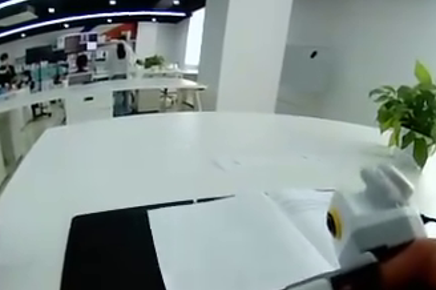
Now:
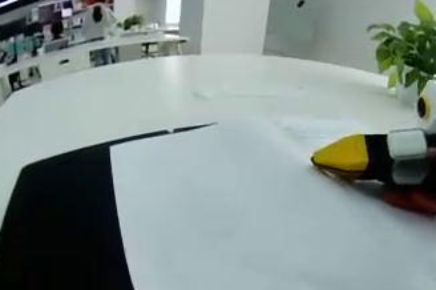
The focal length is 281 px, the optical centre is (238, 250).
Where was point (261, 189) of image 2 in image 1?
[263, 259]
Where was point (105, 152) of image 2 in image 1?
[144, 215]
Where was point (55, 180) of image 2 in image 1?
[104, 235]
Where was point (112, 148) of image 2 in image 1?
[149, 212]
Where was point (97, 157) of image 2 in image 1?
[138, 219]
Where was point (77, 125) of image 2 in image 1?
[115, 184]
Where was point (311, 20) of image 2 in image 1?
[323, 72]
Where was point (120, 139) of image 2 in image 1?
[154, 204]
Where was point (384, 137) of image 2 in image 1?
moved
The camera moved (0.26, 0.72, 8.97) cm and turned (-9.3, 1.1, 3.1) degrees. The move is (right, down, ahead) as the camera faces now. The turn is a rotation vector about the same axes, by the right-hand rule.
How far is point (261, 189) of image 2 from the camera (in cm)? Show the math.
Same point in image 1: (263, 259)
Lens distortion: small
Corrected for the turn = (263, 259) rotated by (9.3, -1.1, -3.1) degrees = (257, 212)
Disparity in y = 212 - 189 = 23 px
Pixels from centre = 212 - 250 = -38 px
Depth = (focal length * move down - pixels from centre * move ahead) / disparity = (281 * 0.72 - (-38) * 8.97) / 23 = (202.32 - (-340.86)) / 23 = 543.18 / 23 = 23.6 cm
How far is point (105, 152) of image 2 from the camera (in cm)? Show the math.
Same point in image 1: (144, 215)
Lens distortion: too large to triangulate
Depth by eye ≈ 26.5 cm
